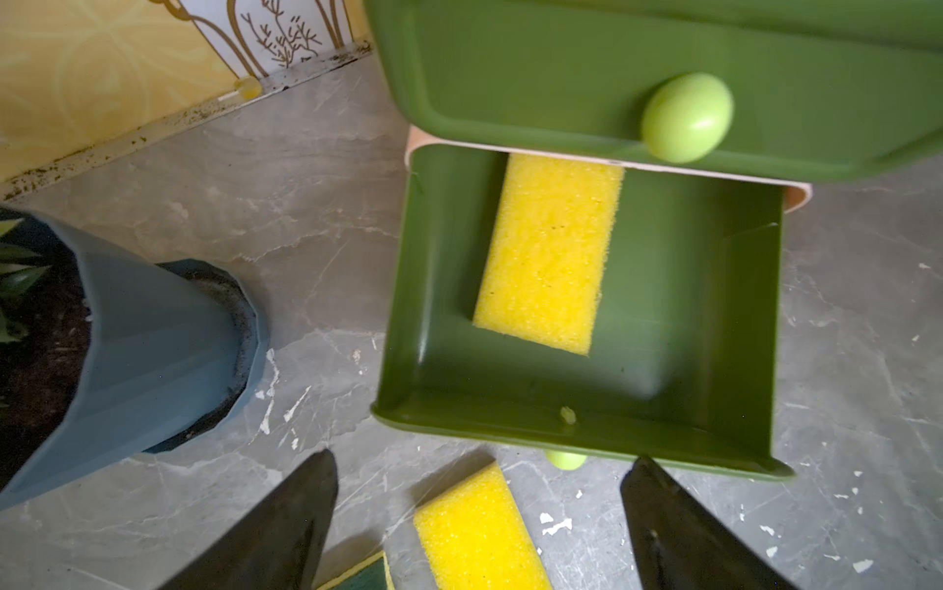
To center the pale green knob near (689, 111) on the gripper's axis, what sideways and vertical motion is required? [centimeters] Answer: Right 6.3 cm, then up 8.7 cm
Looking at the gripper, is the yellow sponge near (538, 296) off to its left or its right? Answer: Right
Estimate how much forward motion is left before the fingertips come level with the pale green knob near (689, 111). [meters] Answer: 0.045 m
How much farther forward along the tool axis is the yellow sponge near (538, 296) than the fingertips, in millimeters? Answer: 106 mm
